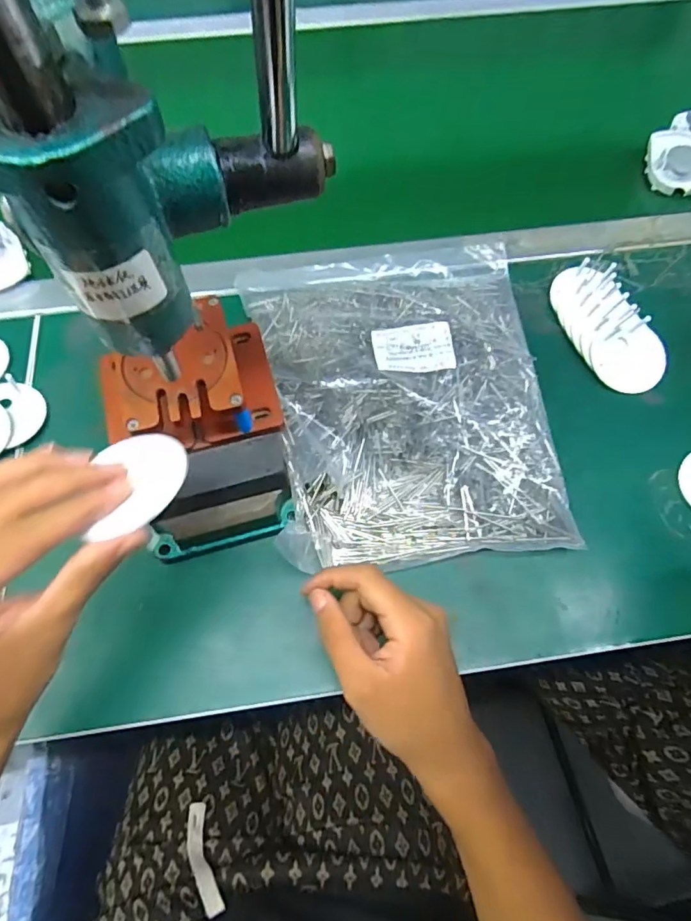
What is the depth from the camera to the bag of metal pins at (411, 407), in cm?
40.2
